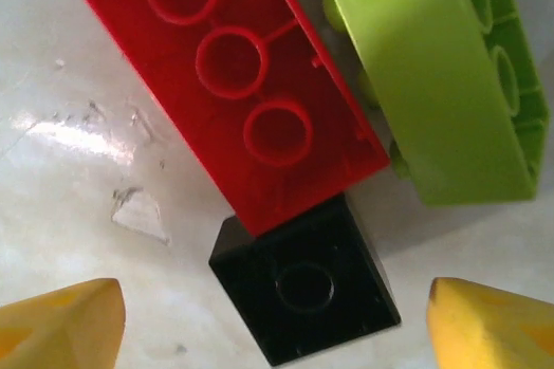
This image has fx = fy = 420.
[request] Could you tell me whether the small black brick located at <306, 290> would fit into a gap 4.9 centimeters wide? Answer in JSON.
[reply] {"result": true}
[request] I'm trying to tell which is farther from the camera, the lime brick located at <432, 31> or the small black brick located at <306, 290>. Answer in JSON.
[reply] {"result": "small black brick"}
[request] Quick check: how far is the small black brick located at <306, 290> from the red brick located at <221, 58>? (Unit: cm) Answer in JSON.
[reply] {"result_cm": 5.2}
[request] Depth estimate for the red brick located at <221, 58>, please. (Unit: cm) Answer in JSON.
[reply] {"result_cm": 8.0}
